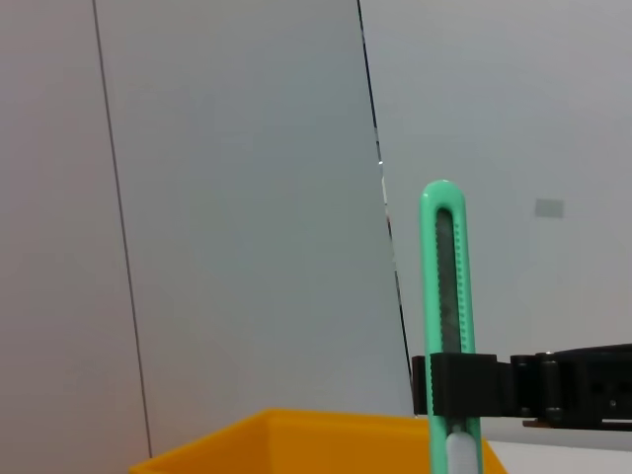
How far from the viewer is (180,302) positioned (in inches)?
20.18

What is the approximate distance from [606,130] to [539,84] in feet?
0.301

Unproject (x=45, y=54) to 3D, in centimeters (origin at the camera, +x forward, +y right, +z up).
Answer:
(45.3, -19.6, 13.8)

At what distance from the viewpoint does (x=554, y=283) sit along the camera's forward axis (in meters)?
0.688

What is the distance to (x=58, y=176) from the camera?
44.4cm

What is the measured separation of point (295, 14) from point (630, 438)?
0.603m

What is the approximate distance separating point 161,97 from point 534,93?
0.425m

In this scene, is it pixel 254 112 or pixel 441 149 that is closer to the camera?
pixel 254 112

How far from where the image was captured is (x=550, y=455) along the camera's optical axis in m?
0.644

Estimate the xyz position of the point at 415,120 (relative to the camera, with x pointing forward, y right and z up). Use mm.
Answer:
(779, 137, 153)

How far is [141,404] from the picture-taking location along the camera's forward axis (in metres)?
0.469

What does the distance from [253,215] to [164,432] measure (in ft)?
0.726

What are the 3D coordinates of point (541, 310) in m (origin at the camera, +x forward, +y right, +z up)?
(0.696, 0.267, -0.082)

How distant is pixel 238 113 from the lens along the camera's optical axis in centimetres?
60.8

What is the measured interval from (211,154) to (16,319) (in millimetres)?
237

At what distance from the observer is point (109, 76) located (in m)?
0.494

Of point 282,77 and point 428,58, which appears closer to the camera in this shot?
point 282,77

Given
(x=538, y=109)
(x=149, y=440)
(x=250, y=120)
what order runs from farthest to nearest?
(x=538, y=109), (x=250, y=120), (x=149, y=440)

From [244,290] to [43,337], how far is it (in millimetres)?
199

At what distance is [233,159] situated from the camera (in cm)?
59.2

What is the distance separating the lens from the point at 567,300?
2.235 ft

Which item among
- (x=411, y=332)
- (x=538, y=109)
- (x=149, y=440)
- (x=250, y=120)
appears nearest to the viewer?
(x=149, y=440)

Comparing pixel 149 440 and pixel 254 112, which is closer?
pixel 149 440
